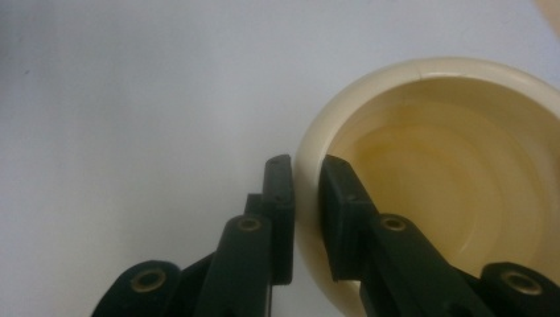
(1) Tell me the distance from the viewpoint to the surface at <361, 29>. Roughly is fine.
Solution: 26 centimetres
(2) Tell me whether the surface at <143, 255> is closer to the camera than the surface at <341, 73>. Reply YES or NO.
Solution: YES
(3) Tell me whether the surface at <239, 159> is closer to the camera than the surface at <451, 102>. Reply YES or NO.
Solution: NO
